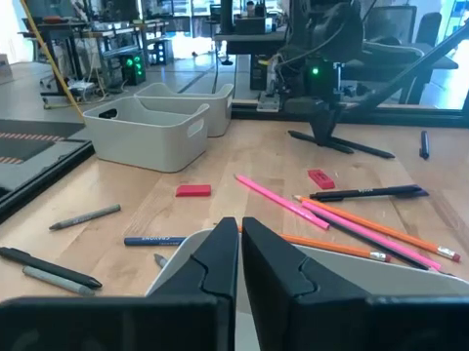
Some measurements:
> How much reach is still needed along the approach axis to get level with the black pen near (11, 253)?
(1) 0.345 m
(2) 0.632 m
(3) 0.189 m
3
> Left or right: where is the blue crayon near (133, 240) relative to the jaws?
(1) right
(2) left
2
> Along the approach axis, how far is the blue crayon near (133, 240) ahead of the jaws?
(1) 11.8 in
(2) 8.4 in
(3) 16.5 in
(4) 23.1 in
2
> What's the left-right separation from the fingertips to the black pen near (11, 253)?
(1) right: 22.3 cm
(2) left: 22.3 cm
2
